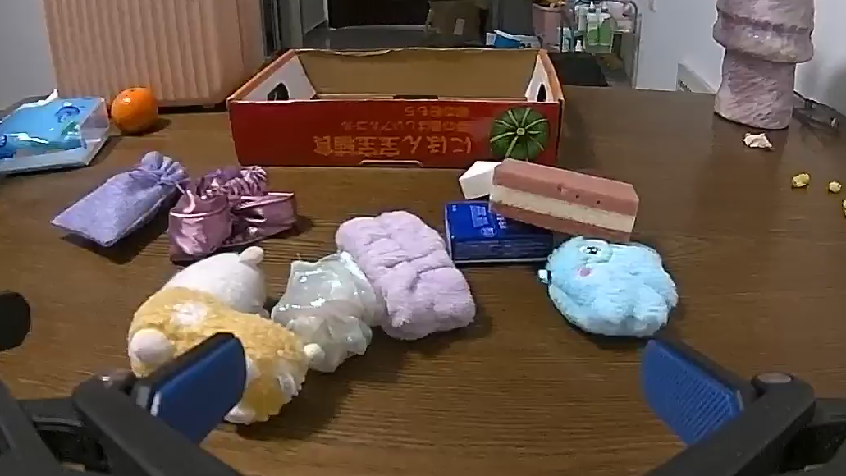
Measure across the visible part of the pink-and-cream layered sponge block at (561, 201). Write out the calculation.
Actual span ≈ 10.1 cm
Endpoints: (490, 188), (636, 216)
Span in the image = √((636 - 490)² + (216 - 188)²) = 149 px
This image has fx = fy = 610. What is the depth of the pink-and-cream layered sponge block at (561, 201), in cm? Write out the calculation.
Depth = focal length × actual span / span in the image = 610 × 10.1 / 149 = 41.3 cm
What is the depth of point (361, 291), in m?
0.344
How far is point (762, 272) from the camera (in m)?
0.431
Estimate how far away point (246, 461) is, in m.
0.283
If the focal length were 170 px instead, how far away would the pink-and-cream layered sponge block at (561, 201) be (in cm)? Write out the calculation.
Depth = focal length × actual span / span in the image = 170 × 10.1 / 149 = 11.5 cm
